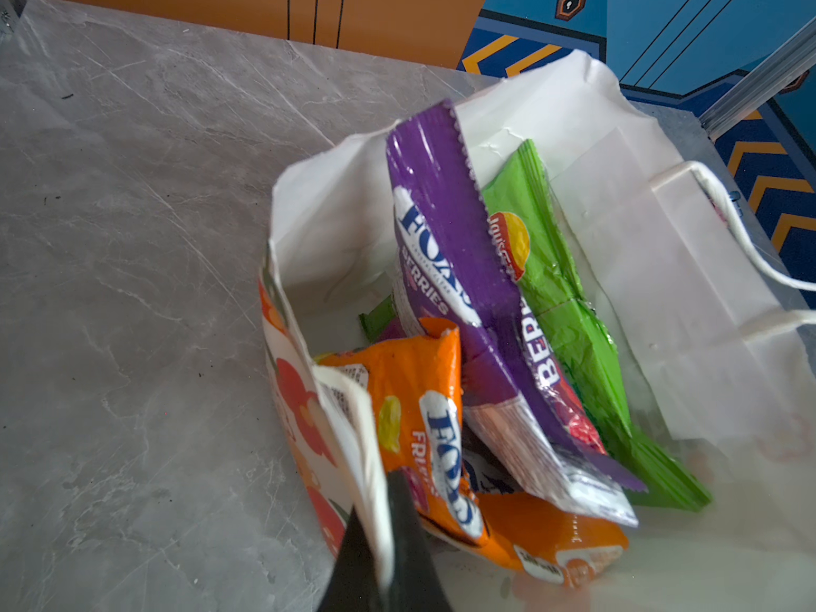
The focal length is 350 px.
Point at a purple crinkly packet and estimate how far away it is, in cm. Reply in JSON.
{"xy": [541, 437], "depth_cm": 10.4}
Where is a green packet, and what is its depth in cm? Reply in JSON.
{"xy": [528, 237], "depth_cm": 18.1}
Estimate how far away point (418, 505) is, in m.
0.114
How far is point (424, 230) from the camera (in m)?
0.101
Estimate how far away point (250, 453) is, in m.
0.300
